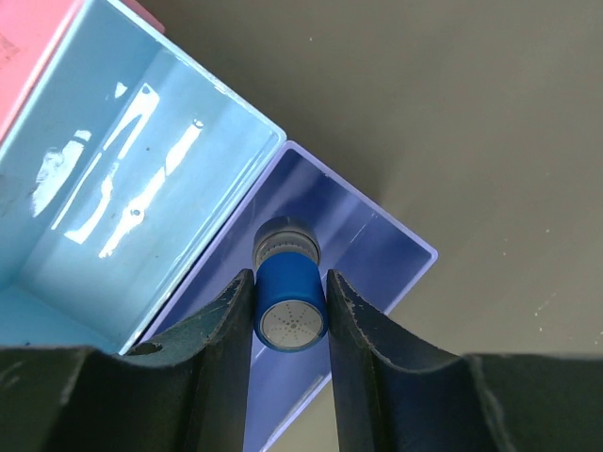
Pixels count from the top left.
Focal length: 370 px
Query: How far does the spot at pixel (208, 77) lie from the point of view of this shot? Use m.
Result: 0.119
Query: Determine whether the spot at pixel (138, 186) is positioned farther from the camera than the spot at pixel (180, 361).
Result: yep
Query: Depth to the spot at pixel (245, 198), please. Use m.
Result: 0.130
